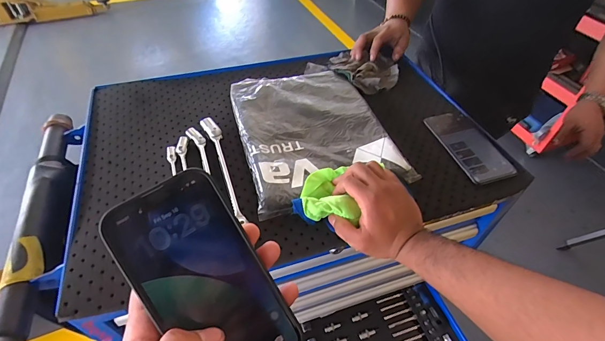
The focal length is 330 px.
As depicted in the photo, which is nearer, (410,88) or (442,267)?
(442,267)

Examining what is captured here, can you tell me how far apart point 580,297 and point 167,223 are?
0.321m

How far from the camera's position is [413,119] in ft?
2.048

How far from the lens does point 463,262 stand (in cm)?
34.7

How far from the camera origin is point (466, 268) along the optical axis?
0.340 meters

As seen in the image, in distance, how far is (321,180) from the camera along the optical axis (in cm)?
48.5

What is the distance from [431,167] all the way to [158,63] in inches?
102.04

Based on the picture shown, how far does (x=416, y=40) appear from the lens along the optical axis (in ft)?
3.423

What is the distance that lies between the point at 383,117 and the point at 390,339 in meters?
0.489

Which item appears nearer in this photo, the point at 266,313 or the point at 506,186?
the point at 266,313

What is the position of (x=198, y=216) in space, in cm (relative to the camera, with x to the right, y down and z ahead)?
(-6.9, 3.1, 22.1)

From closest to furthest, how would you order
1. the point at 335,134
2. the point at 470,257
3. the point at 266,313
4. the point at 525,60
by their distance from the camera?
the point at 266,313 → the point at 470,257 → the point at 335,134 → the point at 525,60

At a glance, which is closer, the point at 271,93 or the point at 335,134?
the point at 335,134

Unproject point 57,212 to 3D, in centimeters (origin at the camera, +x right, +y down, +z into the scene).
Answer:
(-39.0, 6.7, 52.5)

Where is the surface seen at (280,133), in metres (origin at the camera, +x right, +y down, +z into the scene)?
(-0.037, -0.064, 0.569)

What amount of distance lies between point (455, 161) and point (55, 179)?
2.161 feet

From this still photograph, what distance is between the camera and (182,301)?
20.8 cm

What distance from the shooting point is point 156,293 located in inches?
8.05

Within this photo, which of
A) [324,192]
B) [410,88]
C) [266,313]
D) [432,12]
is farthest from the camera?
[432,12]

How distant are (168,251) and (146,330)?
48 mm

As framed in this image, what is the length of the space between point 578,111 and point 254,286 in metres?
0.870

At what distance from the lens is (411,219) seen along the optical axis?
0.429 m

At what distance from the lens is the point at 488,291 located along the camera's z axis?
313 millimetres
